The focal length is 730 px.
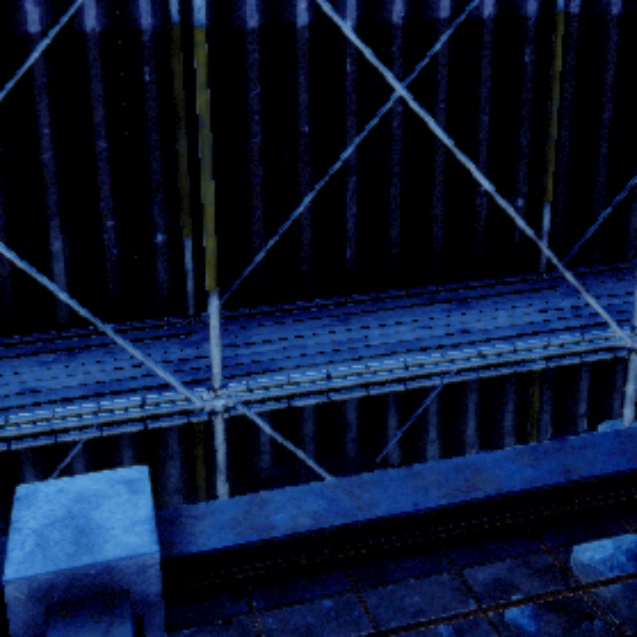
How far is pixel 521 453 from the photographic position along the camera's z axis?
406 centimetres

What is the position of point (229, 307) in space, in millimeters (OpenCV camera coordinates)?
(-966, -173, 7783)

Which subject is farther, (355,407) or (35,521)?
(355,407)

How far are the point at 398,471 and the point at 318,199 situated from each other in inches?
167

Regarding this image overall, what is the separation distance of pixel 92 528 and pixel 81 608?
31 cm

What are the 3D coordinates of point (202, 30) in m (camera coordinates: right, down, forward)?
(-0.84, -2.08, 4.93)

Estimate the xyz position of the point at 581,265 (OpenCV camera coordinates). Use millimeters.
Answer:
(3052, -699, 8894)

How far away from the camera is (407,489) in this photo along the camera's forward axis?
377cm

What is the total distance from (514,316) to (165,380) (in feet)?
11.6

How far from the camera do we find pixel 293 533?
3476 mm

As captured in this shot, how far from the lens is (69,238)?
6.92 metres

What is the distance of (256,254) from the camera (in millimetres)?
7515

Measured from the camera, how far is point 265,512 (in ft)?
11.8

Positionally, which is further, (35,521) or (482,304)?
(482,304)

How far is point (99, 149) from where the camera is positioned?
660 cm

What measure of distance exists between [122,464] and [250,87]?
165 inches

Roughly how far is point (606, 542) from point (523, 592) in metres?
0.89

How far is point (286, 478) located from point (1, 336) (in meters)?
3.45

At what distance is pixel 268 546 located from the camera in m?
3.64

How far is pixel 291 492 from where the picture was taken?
12.3ft
